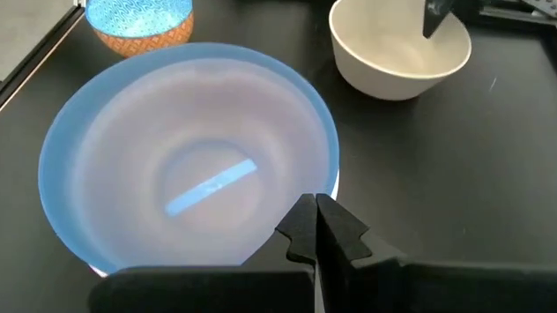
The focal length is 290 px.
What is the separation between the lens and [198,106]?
0.834ft

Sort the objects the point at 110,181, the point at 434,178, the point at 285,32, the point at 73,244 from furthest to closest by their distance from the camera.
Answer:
the point at 285,32 > the point at 434,178 > the point at 110,181 > the point at 73,244

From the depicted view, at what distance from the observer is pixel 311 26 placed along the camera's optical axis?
17.97 inches

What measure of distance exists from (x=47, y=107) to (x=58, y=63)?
75mm

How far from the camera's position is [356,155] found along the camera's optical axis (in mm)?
335

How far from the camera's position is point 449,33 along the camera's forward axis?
36.6 centimetres

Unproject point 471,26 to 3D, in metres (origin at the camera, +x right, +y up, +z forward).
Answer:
(0.343, 0.230, 0.502)

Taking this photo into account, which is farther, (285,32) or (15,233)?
(285,32)

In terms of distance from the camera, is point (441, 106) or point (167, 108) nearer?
point (167, 108)

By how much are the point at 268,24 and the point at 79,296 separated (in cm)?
41.7

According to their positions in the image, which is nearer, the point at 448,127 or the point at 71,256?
the point at 71,256

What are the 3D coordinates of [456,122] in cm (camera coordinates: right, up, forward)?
(24.0, 4.6, 37.9)

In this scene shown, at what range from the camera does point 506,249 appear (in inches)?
11.31

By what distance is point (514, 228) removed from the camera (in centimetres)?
30.1

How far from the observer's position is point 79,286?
0.784 ft

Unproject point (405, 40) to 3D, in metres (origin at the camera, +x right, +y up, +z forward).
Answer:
(0.185, 0.168, 0.412)

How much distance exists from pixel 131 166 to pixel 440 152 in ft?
1.119

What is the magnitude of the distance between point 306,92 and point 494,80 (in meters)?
0.383

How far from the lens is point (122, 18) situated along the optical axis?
0.363 m

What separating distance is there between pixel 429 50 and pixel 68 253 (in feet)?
1.578

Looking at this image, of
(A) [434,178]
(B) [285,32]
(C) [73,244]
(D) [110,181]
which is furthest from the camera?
(B) [285,32]

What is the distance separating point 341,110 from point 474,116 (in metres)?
0.190

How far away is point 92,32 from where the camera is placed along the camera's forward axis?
1.345ft
